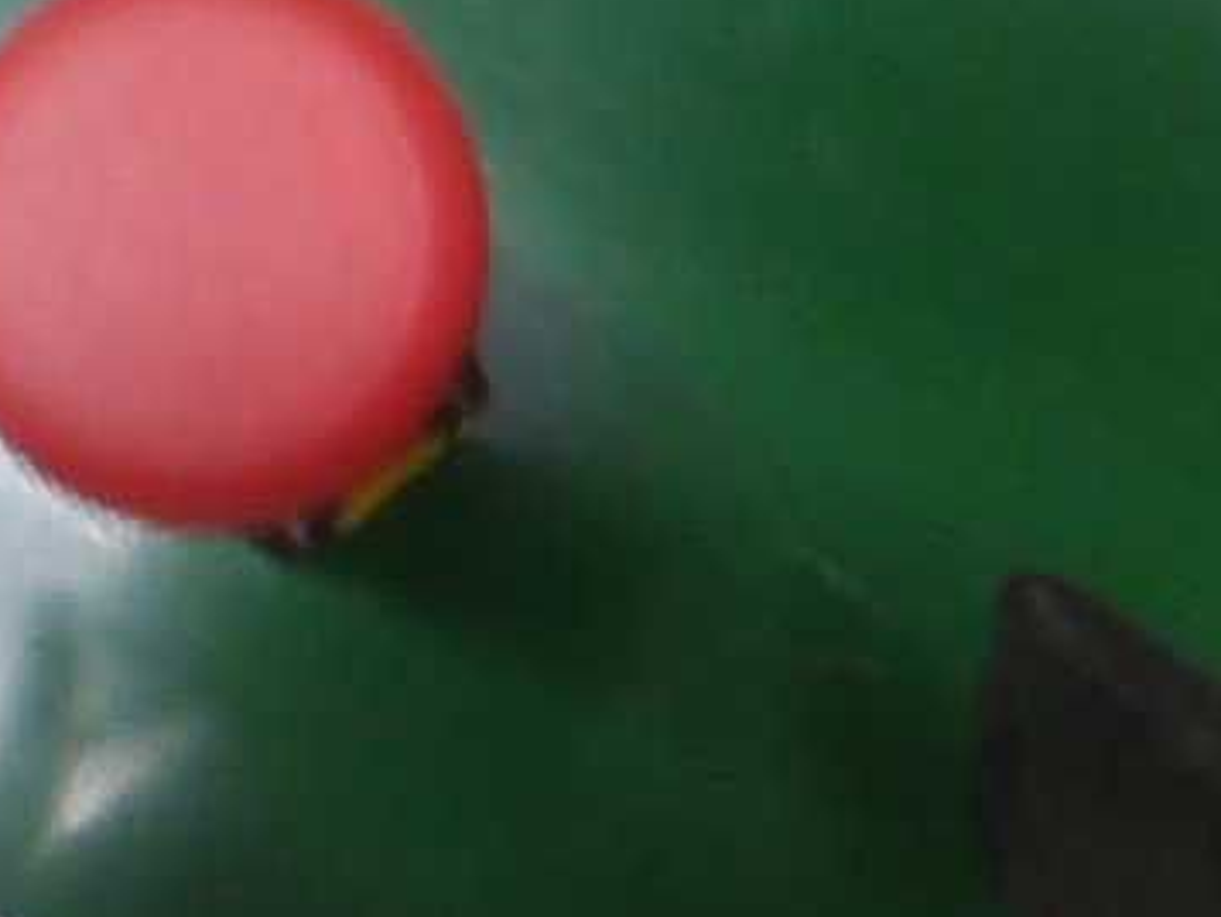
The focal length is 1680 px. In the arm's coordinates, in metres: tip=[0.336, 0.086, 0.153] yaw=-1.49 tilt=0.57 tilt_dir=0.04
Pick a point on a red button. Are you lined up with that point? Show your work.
Red button: at (213, 224)
Spot straight below the gripper: (424, 687)
Gap right in the image ≈ -0.011 m
Gap up in the image ≈ 0.026 m
Image right, in the arm's axes = (cos(yaw), sin(yaw)) = (cos(-1.49), sin(-1.49)) = (0.081, -0.997)
Image up, in the arm's axes = (-sin(yaw), cos(yaw)) = (0.997, 0.081)
Move = gap right · image right + gap up · image up = -0.011 · (0.081, -0.997) + 0.026 · (0.997, 0.081) = (0.025, 0.013) m
Goal = tip + move = (0.336, 0.086) + (0.025, 0.013) = (0.361, 0.099) m
Distance to move = √(0.025² + 0.013²) = 0.028 m
Lined up (within 0.02 m)? 0.028 ≥ 0.02, so no
